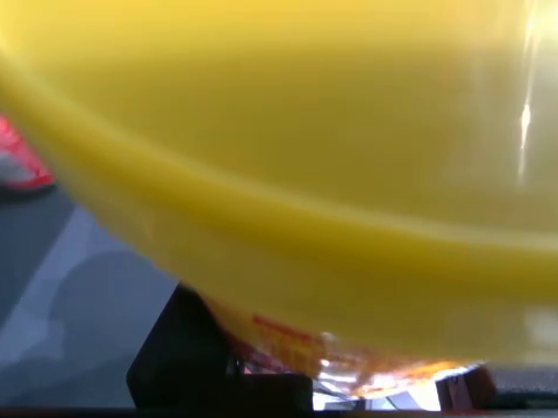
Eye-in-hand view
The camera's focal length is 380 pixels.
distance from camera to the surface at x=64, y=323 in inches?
9.1 in
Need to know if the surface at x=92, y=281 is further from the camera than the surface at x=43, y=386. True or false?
true
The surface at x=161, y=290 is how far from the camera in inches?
9.9 in
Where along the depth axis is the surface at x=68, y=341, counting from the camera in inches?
8.9 in
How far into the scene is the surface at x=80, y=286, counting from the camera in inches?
9.6 in
